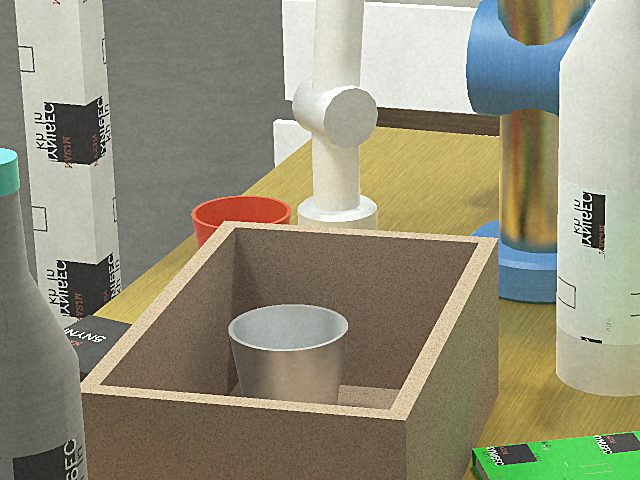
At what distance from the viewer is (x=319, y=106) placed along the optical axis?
1.692 m

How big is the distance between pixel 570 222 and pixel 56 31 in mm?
1618

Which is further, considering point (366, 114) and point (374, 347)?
point (366, 114)

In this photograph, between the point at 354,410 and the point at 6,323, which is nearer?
the point at 6,323

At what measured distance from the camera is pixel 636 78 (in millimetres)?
1369

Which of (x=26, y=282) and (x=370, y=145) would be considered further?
(x=370, y=145)

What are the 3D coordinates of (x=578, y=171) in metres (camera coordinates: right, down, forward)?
(0.179, -0.047, 1.407)

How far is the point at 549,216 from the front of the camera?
1613 mm

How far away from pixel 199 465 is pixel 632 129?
0.399 meters

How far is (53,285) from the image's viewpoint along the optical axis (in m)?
3.070

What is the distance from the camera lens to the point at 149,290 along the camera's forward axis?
1668mm

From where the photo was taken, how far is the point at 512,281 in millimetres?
1613

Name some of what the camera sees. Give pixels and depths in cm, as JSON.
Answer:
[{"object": "cup", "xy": [289, 366], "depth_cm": 134.5}]

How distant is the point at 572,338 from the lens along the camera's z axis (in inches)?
57.24

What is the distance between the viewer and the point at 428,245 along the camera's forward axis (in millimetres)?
1420

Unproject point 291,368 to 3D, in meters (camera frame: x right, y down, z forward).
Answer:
(-0.019, 0.085, 1.346)

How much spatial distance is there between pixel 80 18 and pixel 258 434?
180.7 centimetres

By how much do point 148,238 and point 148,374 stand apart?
2.453 m
